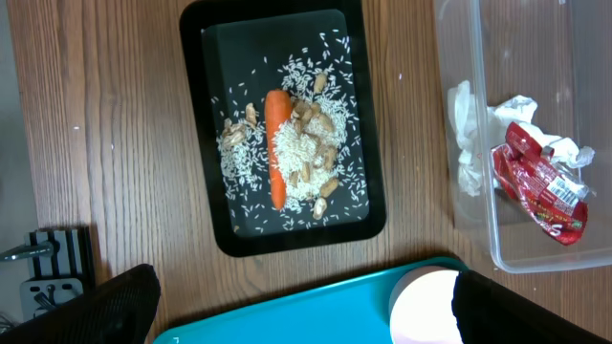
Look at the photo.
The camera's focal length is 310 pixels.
From the camera, the spot at (243, 38) is more distant than the spot at (476, 92) by seventy-one millimetres.
The estimated distance from the spot at (476, 92) to the spot at (266, 223) is two hundred fifty-eight millimetres.
The spot at (404, 42) and the spot at (243, 38) sit about one hundred eighty-four millimetres from each other.
The spot at (17, 265) is at a depth of three hundred fifty-two millimetres.
Looking through the camera, the spot at (161, 155) is about three hundred sixty-two millimetres away.
From the viewpoint of this photo, the spot at (404, 42) is three hundred fifty-six millimetres away.
